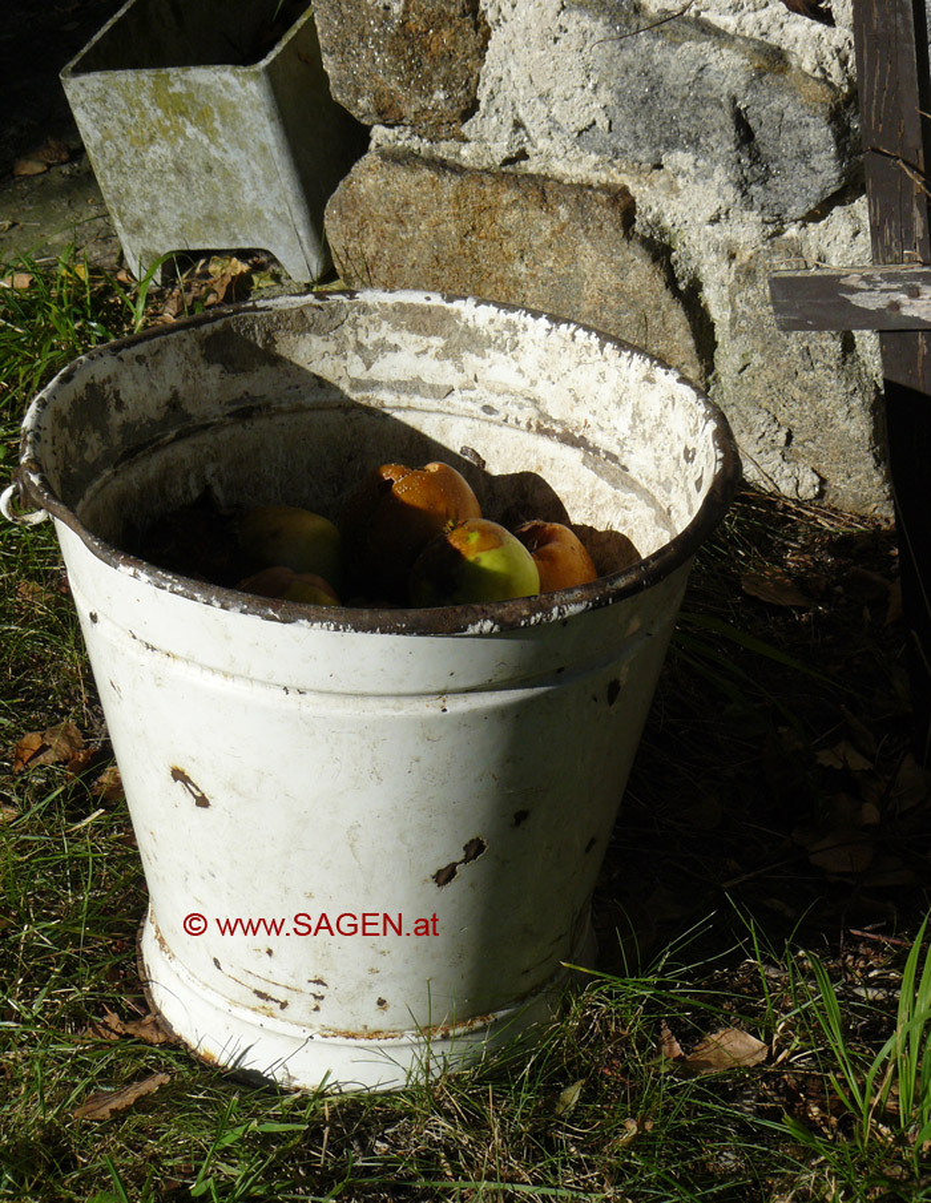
What's the distance to the apple near (400, 521) from the camera position in mm? Number only.
=> 785
Tell me the distance between the pile of apples near (406, 548) and the apple near (400, 521). In mm, please. Number only.
=> 15
Which of the pile of apples or the rusty bucket rim near (399, 618) is the shorter distance from the camera?
=> rusty bucket rim
Is the rough grey stone near (510, 246) farther from the camera than the green apple near (472, 566)?
=> yes
